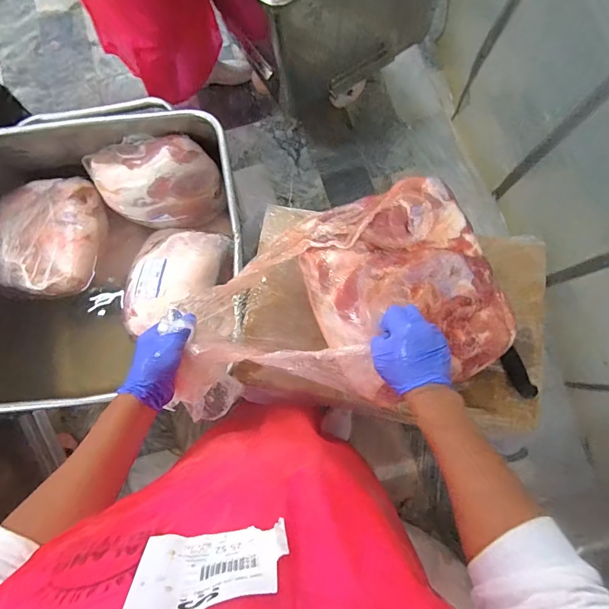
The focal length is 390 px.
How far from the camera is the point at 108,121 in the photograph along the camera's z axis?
1.020 metres

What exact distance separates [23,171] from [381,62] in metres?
1.231

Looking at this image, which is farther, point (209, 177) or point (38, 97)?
point (38, 97)

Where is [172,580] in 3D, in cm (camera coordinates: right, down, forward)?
(-7.3, 15.4, 21.7)

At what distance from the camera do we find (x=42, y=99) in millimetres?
1642

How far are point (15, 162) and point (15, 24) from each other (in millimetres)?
1191

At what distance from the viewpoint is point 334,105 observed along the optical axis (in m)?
1.476

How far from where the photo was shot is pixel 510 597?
34.0 cm

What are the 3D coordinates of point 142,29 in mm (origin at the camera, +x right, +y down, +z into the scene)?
(-507, -858, 1216)

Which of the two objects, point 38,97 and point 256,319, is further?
point 38,97

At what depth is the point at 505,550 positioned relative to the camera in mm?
361

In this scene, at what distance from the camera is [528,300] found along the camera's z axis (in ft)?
2.474

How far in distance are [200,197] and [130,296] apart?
12.48 inches

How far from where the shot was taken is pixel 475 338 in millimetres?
593

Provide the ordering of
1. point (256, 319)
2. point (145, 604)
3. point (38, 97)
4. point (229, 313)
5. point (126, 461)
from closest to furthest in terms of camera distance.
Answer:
1. point (145, 604)
2. point (126, 461)
3. point (229, 313)
4. point (256, 319)
5. point (38, 97)

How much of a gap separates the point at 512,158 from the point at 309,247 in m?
1.348

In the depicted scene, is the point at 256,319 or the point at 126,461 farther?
the point at 256,319

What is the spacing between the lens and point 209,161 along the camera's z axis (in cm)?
101.8

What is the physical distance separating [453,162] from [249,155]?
2.745 ft

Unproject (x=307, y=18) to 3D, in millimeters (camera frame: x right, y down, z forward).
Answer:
(9, -802, 1092)

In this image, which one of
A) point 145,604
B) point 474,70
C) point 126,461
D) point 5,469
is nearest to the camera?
point 145,604

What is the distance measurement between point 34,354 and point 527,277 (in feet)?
4.131

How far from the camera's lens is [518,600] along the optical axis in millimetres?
333
